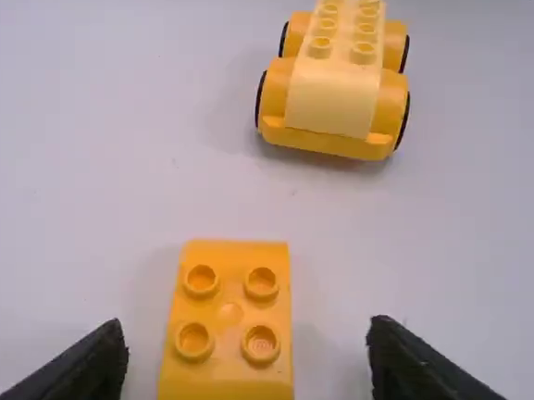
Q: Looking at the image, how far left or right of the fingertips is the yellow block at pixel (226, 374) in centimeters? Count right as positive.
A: -0.5
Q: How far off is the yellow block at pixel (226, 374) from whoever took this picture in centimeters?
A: 8.4
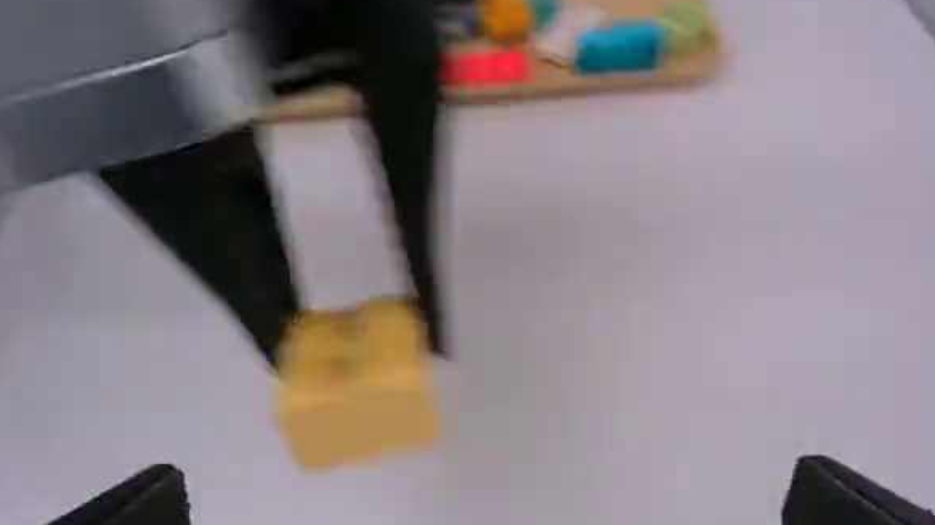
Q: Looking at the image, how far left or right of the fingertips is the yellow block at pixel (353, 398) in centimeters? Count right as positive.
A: -2.9
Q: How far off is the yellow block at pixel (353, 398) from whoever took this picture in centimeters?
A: 13.3
